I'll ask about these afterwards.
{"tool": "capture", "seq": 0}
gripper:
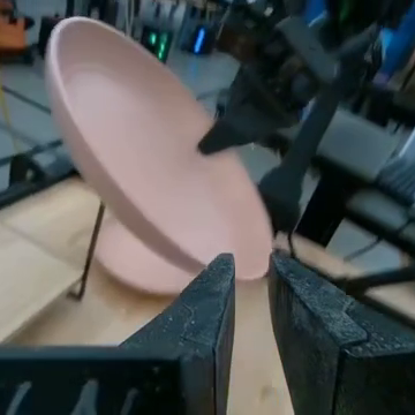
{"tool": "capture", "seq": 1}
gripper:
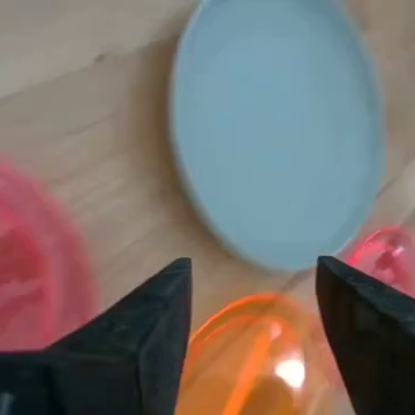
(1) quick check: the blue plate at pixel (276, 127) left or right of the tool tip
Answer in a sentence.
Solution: With the gripper as reference, the blue plate at pixel (276, 127) sits to the right.
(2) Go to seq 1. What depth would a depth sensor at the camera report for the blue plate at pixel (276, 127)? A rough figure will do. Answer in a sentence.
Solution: The blue plate at pixel (276, 127) is at a depth of 27 cm.
